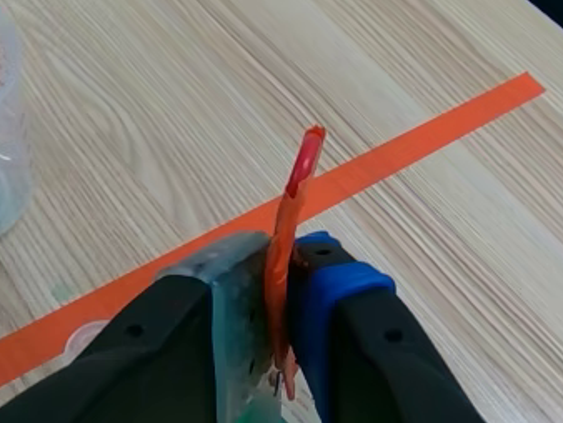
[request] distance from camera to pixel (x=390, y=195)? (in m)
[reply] 0.355m
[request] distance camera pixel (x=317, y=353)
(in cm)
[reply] 10.9cm
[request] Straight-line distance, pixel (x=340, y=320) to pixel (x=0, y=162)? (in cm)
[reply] 21.2cm
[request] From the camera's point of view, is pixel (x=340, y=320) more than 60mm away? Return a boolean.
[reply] True
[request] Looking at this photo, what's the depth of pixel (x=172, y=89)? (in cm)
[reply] 38.3cm
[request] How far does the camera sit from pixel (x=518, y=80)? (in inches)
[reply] 16.6in
